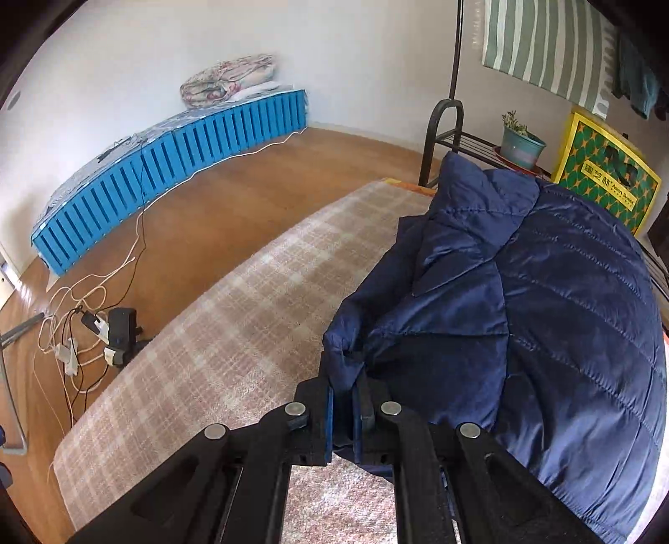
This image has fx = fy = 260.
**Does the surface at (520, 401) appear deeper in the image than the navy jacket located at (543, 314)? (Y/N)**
N

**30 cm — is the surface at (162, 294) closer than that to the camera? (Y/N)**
N

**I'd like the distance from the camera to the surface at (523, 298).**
about 15.7 cm

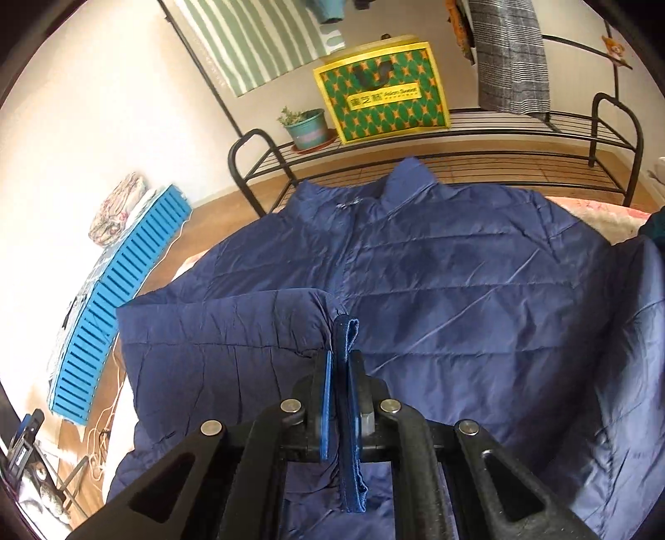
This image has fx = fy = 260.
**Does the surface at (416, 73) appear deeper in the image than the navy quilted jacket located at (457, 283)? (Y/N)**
Y

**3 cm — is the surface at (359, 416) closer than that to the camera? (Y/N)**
N

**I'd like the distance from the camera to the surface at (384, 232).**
about 27.1 cm

